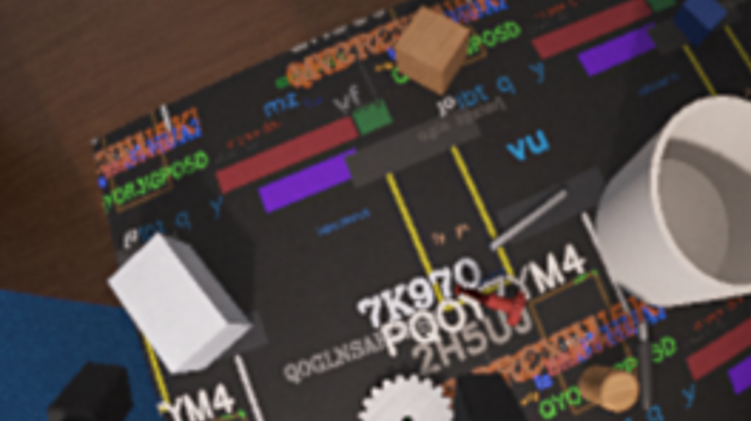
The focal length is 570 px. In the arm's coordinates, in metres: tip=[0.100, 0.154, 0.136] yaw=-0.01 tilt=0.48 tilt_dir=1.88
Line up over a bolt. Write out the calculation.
Bolt: at (496, 300)
Going straight down, the gripper lands at: (387, 353)
Gap right in the picture ≈ 0.060 m
Gap up in the picture ≈ 0.027 m
Picture right, in the arm's axes = (cos(yaw), sin(yaw)) = (cos(-0.01), sin(-0.01)) = (1.000, -0.010)
Picture up, in the arm's axes = (-sin(yaw), cos(yaw)) = (0.010, 1.000)
Move = gap right × picture right + gap up × picture up = 0.060 × (1.000, -0.010) + 0.027 × (0.010, 1.000) = (0.060, 0.026) m
Goal = tip + move = (0.100, 0.154) + (0.060, 0.026) = (0.160, 0.180) m
Length of the move = √(0.060² + 0.026²) = 0.065 m
Lined up to begin with (within 0.02 m)? 0.065 ≥ 0.02, so no
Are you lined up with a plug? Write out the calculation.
Plug: at (644, 368)
Going straight down, the gripper lands at: (387, 353)
Gap right in the picture ≈ 0.142 m
Gap up in the picture ≈ -0.018 m
Picture right, in the arm's axes = (cos(yaw), sin(yaw)) = (cos(-0.01), sin(-0.01)) = (1.000, -0.010)
Picture up, in the arm's axes = (-sin(yaw), cos(yaw)) = (0.010, 1.000)
Move = gap right × picture right + gap up × picture up = 0.142 × (1.000, -0.010) + (-0.018) × (0.010, 1.000) = (0.142, -0.019) m
Goal = tip + move = (0.100, 0.154) + (0.142, -0.019) = (0.242, 0.135) m
Length of the move = √(0.142² + (-0.019)²) = 0.143 m
Lined up (within 0.02 m)? 0.143 ≥ 0.02, so no
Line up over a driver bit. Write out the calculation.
Driver bit: at (527, 220)
Going straight down, the gripper lands at: (387, 353)
Gap right in the picture ≈ 0.080 m
Gap up in the picture ≈ 0.071 m
Picture right, in the arm's axes = (cos(yaw), sin(yaw)) = (cos(-0.01), sin(-0.01)) = (1.000, -0.010)
Picture up, in the arm's axes = (-sin(yaw), cos(yaw)) = (0.010, 1.000)
Move = gap right × picture right + gap up × picture up = 0.080 × (1.000, -0.010) + 0.071 × (0.010, 1.000) = (0.081, 0.070) m
Goal = tip + move = (0.100, 0.154) + (0.081, 0.070) = (0.181, 0.224) m
Length of the move = √(0.081² + 0.070²) = 0.107 m
Lined up to begin with (within 0.02 m)? 0.107 ≥ 0.02, so no
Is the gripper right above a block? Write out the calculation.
Block: at (177, 305)
Going straight down, the gripper lands at: (387, 353)
Gap right in the picture ≈ -0.106 m
Gap up in the picture ≈ 0.023 m
Picture right, in the arm's axes = (cos(yaw), sin(yaw)) = (cos(-0.01), sin(-0.01)) = (1.000, -0.010)
Picture up, in the arm's axes = (-sin(yaw), cos(yaw)) = (0.010, 1.000)
Move = gap right × picture right + gap up × picture up = -0.106 × (1.000, -0.010) + 0.023 × (0.010, 1.000) = (-0.106, 0.024) m
Goal = tip + move = (0.100, 0.154) + (-0.106, 0.024) = (-0.006, 0.178) m
Length of the move = √((-0.106)² + 0.024²) = 0.109 m
Lined up (within 0.02 m)? 0.109 ≥ 0.02, so no
